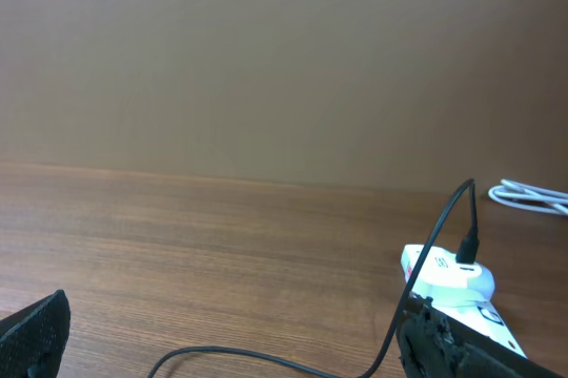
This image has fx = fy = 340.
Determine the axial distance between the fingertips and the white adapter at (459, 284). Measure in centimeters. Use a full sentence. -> The along-axis distance from the fingertips to the white adapter at (459, 284) works out to 17.1 cm.
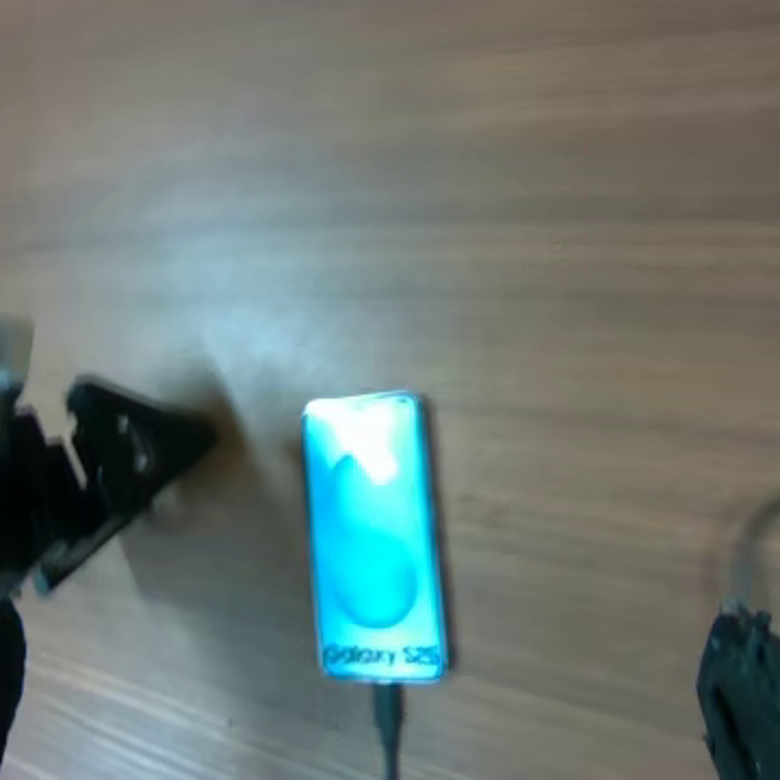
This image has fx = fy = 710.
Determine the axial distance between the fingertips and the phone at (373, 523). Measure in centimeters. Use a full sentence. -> The along-axis distance from the fingertips to the phone at (373, 523) works out to 23.2 cm.
